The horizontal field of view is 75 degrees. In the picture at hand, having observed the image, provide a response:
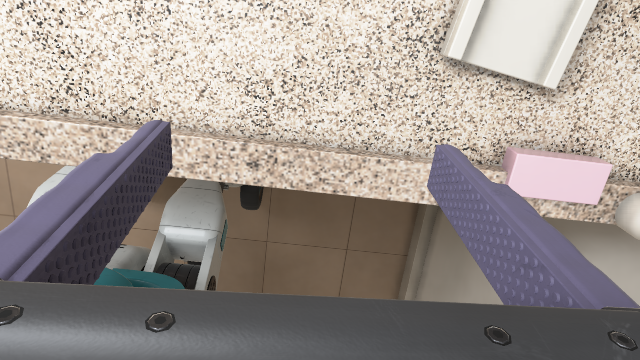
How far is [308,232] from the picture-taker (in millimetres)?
1532

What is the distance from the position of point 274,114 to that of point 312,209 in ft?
3.451

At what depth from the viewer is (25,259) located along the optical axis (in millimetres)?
96

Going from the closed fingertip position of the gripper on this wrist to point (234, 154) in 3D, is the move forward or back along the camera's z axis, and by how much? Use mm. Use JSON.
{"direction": "forward", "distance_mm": 250}

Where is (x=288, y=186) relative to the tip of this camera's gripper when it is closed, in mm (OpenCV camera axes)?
(-28, 19, 264)

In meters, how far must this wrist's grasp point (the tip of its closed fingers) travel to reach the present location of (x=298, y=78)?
0.260

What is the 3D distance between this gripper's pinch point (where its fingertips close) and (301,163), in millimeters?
255

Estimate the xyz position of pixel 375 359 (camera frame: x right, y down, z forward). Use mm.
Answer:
(9, 29, 67)

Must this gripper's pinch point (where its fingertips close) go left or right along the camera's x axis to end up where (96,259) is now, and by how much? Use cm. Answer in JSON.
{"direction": "left", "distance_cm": 5.9}

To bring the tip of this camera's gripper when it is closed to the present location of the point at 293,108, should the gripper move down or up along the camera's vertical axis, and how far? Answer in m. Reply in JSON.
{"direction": "up", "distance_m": 0.067}

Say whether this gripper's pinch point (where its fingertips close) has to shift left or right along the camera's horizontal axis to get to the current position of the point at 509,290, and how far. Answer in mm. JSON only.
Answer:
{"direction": "right", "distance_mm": 68}

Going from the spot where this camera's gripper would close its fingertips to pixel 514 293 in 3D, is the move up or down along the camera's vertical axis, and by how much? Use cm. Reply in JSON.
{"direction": "down", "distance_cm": 4.8}

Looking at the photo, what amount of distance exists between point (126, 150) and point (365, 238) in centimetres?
142.6

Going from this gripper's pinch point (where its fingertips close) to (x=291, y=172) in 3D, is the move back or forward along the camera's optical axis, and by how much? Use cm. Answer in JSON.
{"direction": "forward", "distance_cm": 25.8}

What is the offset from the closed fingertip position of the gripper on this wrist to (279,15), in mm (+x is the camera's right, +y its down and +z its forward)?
(-34, -155, 217)

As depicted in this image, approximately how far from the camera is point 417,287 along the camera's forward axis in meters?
1.532

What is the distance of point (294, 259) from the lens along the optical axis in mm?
1573

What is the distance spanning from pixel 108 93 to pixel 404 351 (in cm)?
46.8

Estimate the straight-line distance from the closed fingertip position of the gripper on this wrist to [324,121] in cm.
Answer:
26.4

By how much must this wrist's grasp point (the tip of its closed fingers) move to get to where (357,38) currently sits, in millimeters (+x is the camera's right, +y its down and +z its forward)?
(46, -135, 227)
